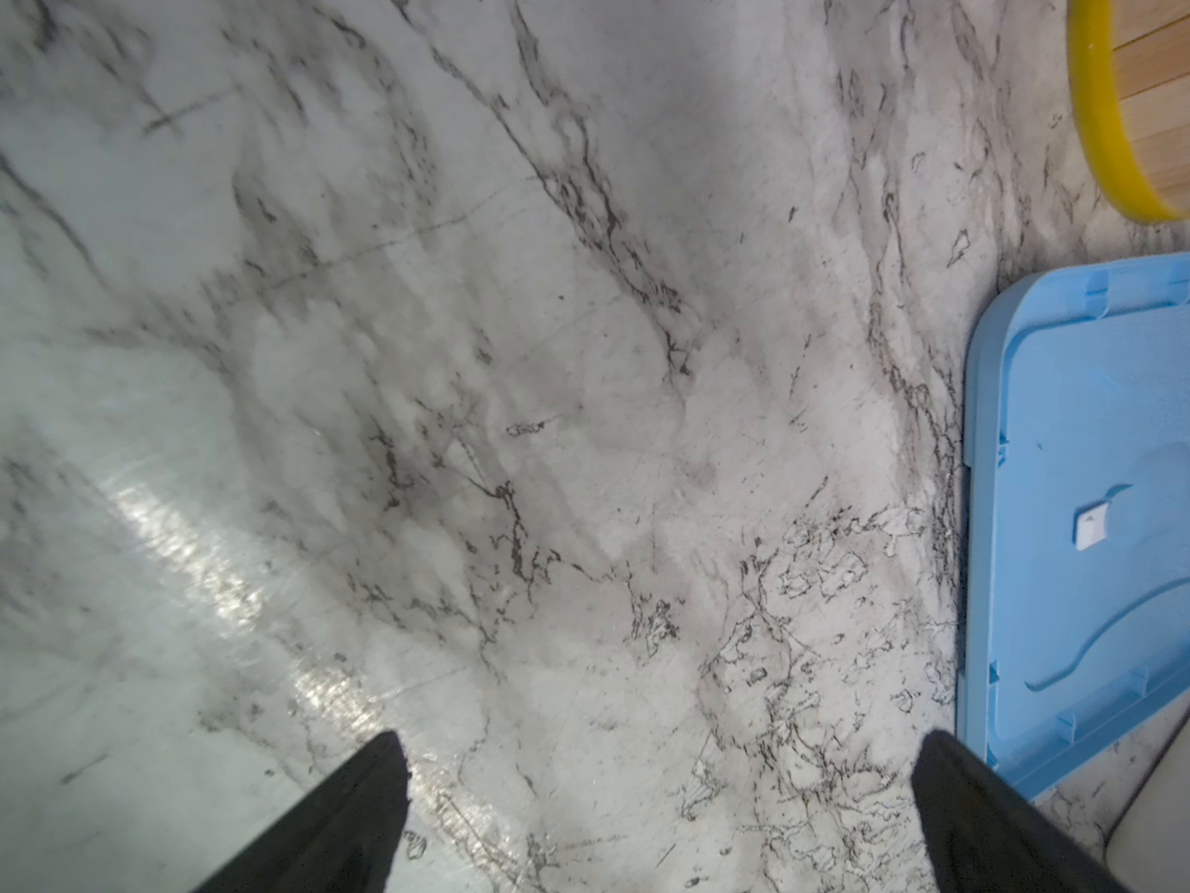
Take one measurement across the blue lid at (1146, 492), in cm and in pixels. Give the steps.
Real size ≈ 24.9 cm
Opposite edges: (1140, 722), (1154, 257)
Size in the image = sqrt((1154 - 1140)^2 + (722 - 257)^2) = 465 px
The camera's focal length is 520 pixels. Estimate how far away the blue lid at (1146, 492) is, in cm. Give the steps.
Depth = focal length * real size / size in the image = 520 * 24.9 / 465 = 27.8 cm
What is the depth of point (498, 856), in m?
0.17
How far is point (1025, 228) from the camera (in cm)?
22.5
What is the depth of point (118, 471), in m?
0.11
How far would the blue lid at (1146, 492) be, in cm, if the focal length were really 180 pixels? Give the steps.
Depth = focal length * real size / size in the image = 180 * 24.9 / 465 = 9.6 cm
